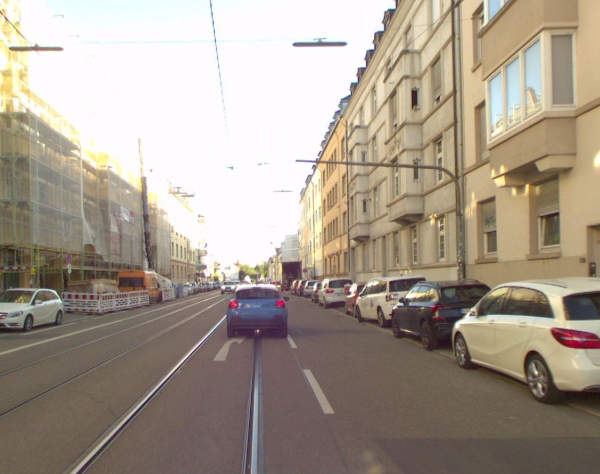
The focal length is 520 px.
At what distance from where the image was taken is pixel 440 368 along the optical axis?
936cm

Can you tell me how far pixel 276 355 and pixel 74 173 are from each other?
22979 millimetres

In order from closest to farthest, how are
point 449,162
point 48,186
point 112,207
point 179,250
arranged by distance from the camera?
point 449,162, point 48,186, point 112,207, point 179,250

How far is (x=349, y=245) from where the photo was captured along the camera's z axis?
4401 centimetres

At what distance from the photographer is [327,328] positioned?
16976mm

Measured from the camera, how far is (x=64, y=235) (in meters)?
26.9

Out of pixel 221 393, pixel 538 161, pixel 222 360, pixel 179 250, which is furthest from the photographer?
pixel 179 250

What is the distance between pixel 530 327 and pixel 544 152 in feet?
24.8

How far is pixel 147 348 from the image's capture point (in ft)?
38.8

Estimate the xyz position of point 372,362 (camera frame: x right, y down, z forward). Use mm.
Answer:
(1340, 2363, 9737)

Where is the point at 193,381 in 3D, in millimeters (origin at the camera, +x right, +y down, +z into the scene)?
(-1694, 2238, 7832)

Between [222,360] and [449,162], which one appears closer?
[222,360]

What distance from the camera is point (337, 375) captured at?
27.7 feet

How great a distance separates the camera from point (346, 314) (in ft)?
80.1

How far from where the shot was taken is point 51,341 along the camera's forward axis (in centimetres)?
1381

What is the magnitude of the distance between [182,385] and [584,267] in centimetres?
1003

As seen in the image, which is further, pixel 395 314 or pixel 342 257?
pixel 342 257

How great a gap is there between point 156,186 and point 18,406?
48.1 metres

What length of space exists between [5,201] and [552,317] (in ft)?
76.8

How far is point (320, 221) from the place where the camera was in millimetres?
64916

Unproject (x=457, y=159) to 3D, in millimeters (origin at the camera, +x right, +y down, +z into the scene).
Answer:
(5859, -2808, 20494)

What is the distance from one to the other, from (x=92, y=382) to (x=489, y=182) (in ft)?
47.3
